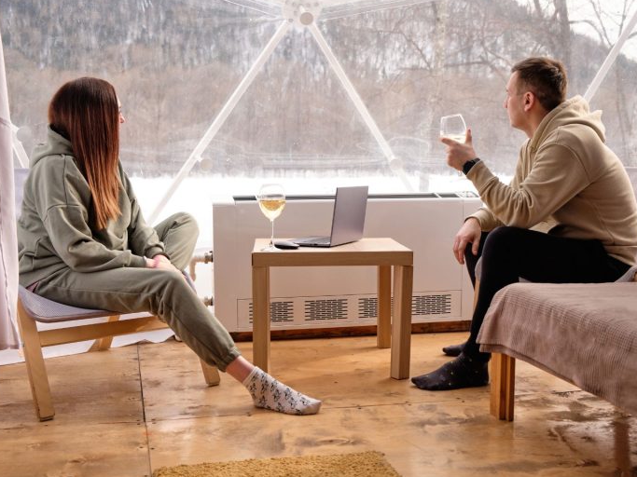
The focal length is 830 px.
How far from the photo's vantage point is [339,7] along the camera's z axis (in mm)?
4317

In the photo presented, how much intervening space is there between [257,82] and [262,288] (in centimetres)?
148

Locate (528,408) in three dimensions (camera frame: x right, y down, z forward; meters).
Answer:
(0.72, 0.58, 2.85)

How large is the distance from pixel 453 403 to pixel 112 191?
1444 millimetres

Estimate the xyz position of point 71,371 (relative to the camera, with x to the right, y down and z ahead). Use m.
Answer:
(-1.00, 0.54, 3.39)

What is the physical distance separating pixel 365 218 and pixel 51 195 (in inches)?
56.2

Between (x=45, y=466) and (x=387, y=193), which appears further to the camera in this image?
(x=387, y=193)

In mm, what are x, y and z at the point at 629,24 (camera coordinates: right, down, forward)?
(1713, -1181, 4578)

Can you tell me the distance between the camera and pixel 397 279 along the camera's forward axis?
3.26m

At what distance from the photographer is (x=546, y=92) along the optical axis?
3154 millimetres

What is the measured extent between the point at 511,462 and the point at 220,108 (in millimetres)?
2521

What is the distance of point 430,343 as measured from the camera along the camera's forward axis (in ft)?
12.6

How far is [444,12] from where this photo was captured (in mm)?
4445

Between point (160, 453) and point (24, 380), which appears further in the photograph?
point (24, 380)

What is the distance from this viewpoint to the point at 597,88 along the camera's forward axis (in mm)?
4612

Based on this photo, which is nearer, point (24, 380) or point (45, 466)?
point (45, 466)

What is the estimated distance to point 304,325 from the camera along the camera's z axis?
153 inches

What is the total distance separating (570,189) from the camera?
2.94 m

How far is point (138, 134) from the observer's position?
4.17 m

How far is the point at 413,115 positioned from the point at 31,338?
2434 millimetres

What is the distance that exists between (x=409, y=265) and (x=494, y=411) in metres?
0.69

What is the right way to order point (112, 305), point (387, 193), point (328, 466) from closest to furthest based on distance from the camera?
point (328, 466) → point (112, 305) → point (387, 193)

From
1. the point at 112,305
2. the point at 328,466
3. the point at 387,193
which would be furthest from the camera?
the point at 387,193
